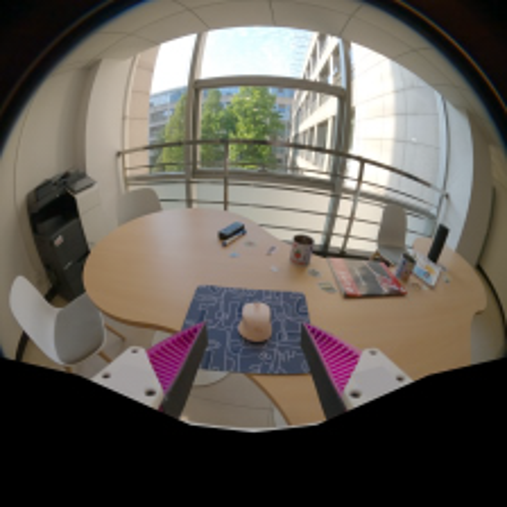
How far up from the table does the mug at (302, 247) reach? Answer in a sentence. It stands 3.3 in high.
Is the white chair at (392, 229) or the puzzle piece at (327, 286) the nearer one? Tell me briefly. The puzzle piece, by the look of it.
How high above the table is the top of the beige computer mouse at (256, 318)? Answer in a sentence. Its top is 2.0 in up.
